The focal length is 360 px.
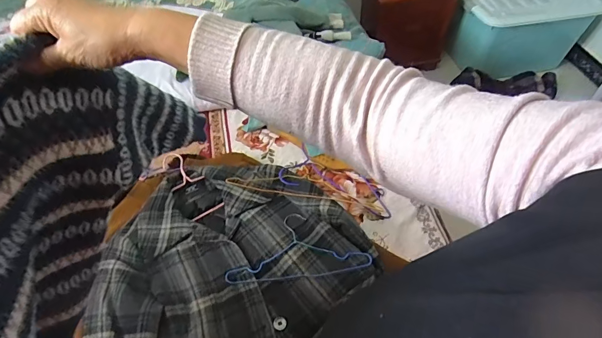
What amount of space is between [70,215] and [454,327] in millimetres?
438

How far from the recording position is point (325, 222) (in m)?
0.802

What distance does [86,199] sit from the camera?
0.438m

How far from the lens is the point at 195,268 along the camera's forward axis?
2.511 feet

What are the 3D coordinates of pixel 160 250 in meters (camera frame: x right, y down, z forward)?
(-0.312, 0.182, 0.803)

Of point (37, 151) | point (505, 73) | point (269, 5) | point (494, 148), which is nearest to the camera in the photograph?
point (494, 148)

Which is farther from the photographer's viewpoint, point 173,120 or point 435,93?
point 173,120

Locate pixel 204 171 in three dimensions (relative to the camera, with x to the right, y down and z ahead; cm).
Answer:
(-25.2, 0.7, 93.9)

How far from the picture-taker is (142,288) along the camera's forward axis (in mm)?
731

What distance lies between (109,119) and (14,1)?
168.7cm

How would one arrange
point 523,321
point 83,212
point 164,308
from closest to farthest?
point 523,321
point 83,212
point 164,308

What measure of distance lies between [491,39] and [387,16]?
58.2 centimetres

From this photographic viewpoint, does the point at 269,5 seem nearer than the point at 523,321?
No

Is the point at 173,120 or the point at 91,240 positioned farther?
the point at 173,120

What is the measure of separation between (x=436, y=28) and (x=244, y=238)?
163.5cm

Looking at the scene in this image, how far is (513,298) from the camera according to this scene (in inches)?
7.42

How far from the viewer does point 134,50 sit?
311mm

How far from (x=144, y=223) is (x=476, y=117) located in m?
0.789

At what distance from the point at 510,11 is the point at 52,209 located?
6.951 feet

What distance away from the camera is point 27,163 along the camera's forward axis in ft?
1.103

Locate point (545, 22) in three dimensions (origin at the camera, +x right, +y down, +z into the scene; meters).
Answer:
(1.225, -0.736, 1.802)

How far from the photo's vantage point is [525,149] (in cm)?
21.6

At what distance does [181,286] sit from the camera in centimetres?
73.9
